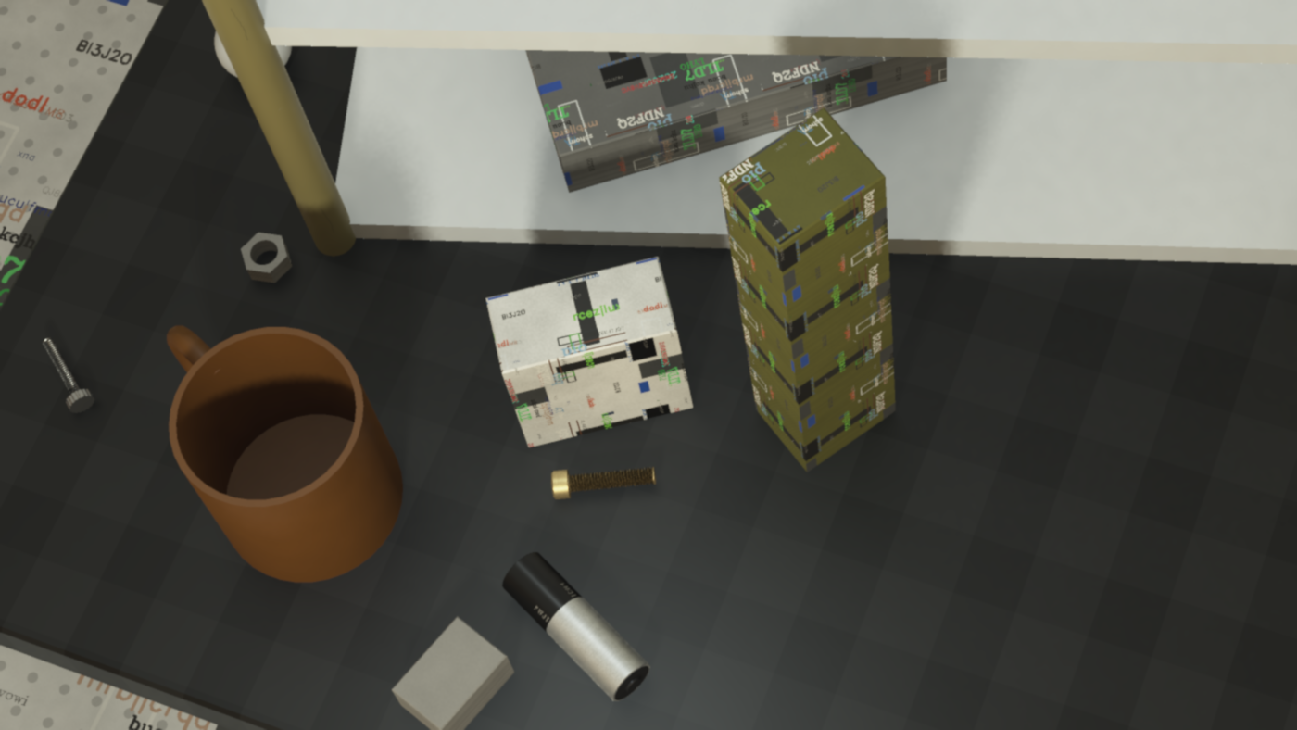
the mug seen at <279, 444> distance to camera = 1.131 meters
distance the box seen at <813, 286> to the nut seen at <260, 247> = 0.319 meters
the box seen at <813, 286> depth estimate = 0.963 meters
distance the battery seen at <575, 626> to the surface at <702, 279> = 0.178 meters
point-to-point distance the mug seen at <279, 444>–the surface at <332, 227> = 0.100 meters
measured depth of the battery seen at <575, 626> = 1.062 meters
